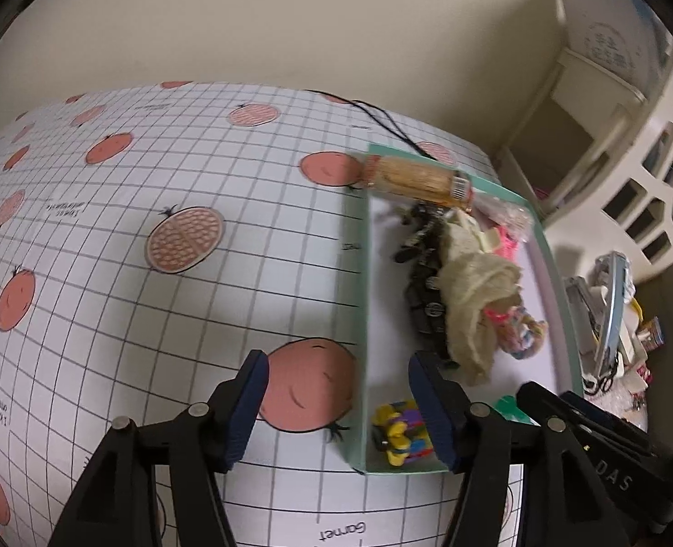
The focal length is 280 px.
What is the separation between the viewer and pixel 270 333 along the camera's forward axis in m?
0.181

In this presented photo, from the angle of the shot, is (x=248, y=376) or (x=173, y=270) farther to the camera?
(x=173, y=270)

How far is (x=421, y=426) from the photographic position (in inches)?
5.20

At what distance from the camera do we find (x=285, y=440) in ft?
0.481

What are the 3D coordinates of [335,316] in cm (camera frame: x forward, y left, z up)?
(19.9, 0.1, -3.1)

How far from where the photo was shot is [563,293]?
0.232 meters

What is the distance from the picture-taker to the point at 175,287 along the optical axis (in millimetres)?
180

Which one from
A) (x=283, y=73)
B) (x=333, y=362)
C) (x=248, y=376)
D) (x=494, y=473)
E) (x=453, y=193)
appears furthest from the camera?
(x=283, y=73)

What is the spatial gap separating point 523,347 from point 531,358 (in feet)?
0.159

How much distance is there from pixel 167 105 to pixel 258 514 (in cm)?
48.9

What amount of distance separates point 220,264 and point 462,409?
0.611 feet

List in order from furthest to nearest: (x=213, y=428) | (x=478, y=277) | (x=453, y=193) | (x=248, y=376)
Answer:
(x=453, y=193), (x=478, y=277), (x=248, y=376), (x=213, y=428)

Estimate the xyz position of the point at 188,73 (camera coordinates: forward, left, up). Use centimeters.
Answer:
(39.3, 29.5, 40.6)

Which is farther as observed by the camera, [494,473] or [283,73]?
[283,73]

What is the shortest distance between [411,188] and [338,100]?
0.272 meters

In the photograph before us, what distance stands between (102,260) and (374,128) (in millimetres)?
368

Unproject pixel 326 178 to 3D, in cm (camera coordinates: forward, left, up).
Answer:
(27.5, 1.0, 9.7)

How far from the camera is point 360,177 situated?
288mm

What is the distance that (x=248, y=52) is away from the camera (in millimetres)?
374

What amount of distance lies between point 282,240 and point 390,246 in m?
0.092

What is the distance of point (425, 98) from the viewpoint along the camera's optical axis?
434mm

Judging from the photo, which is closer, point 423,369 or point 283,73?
point 423,369

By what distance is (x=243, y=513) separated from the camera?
114 millimetres
